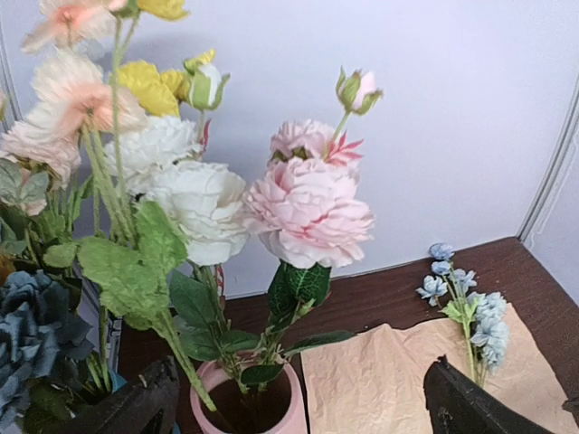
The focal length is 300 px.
> If a text caption were centered exactly between the pink vase and the flower at (x=306, y=216), on which side of the caption would the pink vase be: left or right?
Left
> For an arm entering from the right edge of the camera's view, which of the pink vase or the flower at (x=306, y=216) is first in line?
The flower
